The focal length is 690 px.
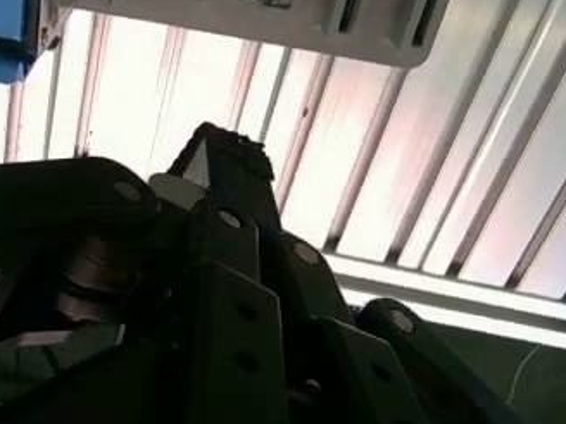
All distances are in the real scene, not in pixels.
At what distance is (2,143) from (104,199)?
308 mm

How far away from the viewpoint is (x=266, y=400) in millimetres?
80

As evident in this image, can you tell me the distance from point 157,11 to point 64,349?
0.268 m

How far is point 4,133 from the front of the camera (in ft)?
1.234

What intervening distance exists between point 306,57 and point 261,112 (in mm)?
39

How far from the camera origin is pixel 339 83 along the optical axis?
37.9 centimetres

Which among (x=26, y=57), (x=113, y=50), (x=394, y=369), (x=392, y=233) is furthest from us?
(x=392, y=233)

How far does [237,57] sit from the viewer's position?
1.199ft

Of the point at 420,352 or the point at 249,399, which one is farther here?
the point at 420,352

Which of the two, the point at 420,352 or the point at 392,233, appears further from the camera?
the point at 392,233

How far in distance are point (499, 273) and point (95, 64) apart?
0.279 metres

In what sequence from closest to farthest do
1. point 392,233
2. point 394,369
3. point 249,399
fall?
point 249,399, point 394,369, point 392,233

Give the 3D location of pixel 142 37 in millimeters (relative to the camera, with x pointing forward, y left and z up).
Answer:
(354, 74, 92)

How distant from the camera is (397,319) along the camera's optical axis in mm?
124

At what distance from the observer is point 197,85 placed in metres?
0.372

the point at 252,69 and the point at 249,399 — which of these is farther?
the point at 252,69

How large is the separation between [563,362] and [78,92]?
437 millimetres

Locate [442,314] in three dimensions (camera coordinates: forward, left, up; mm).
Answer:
(467, -102, -67)

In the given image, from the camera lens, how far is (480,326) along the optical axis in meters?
0.476

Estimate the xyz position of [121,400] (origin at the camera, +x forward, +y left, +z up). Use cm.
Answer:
(7.7, 1.8, -2.2)

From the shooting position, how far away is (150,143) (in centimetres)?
38.8

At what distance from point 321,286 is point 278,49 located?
262mm

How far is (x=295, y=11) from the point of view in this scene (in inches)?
13.51
